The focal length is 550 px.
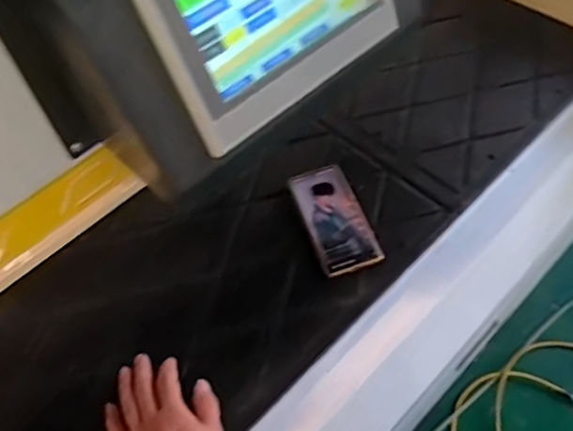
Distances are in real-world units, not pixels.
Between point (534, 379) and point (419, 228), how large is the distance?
0.947 meters

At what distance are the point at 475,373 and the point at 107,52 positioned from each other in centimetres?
136.6

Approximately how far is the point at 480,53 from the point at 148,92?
0.686 m

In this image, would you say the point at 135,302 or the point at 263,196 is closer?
the point at 135,302

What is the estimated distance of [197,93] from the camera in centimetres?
37.0

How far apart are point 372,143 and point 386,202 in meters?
0.117

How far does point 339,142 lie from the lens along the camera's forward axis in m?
0.821

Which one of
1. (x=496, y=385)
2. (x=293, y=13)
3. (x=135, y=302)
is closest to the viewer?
(x=293, y=13)

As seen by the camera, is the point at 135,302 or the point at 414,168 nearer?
the point at 135,302

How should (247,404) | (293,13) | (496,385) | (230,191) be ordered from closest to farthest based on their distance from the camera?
1. (293,13)
2. (247,404)
3. (230,191)
4. (496,385)

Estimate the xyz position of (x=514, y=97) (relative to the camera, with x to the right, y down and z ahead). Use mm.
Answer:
(357, -185, 854)

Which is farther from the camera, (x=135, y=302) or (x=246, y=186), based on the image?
(x=246, y=186)

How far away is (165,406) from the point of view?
1.899 feet

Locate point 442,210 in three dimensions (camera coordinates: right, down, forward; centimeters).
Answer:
(21.3, -0.7, 74.4)

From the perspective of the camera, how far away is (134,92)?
1.171 ft

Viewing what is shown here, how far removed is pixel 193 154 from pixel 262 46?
0.305 ft

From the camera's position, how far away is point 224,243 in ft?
2.365

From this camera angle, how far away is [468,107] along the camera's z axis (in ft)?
2.706

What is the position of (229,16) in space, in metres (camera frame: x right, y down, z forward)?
(-0.039, -0.135, 0.371)

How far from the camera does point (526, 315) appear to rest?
154.2cm

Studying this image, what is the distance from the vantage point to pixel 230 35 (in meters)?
0.375

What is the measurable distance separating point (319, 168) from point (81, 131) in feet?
1.334

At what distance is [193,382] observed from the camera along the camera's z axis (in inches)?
24.89
